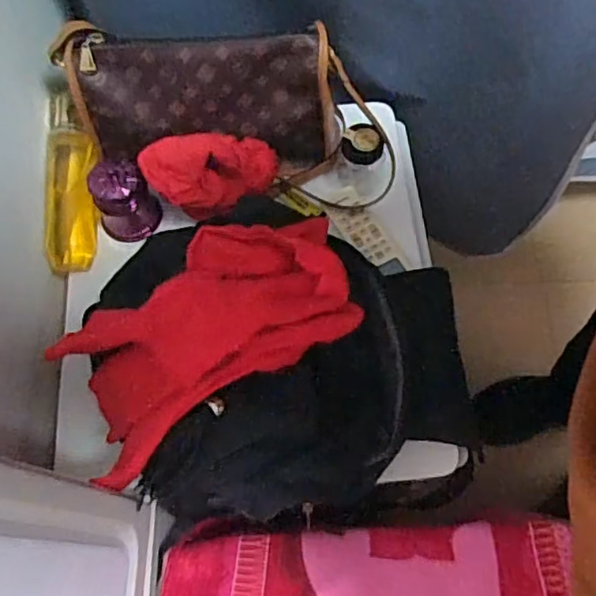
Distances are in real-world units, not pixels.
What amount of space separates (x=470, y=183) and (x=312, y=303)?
459mm

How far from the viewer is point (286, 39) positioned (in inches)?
23.56

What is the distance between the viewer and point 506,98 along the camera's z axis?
70.8 cm

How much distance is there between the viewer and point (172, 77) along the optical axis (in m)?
0.611

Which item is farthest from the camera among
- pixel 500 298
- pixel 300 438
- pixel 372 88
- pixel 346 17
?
pixel 500 298

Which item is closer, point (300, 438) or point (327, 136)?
point (300, 438)

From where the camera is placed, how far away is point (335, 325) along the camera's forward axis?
504 mm

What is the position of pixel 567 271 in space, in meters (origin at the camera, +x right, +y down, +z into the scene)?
(0.505, -0.049, 1.143)

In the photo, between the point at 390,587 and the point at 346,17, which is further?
the point at 346,17

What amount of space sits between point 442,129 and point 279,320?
1.402ft

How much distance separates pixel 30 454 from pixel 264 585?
9.53 inches

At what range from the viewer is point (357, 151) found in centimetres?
66.0

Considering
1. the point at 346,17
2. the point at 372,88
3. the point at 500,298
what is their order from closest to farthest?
the point at 346,17, the point at 372,88, the point at 500,298

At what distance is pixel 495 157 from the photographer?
0.798 metres

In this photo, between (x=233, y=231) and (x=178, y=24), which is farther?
(x=178, y=24)

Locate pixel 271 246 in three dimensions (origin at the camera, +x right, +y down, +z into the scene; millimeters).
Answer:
(-22, -42, 500)

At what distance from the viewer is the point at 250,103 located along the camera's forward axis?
2.109 feet

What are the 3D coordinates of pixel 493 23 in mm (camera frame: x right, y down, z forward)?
(198, -277, 617)

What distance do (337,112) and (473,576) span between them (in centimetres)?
53.7

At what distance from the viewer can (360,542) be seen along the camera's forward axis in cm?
53.5

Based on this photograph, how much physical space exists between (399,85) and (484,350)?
601 millimetres

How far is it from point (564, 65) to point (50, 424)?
64.2 cm

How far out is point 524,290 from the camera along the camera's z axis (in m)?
1.158
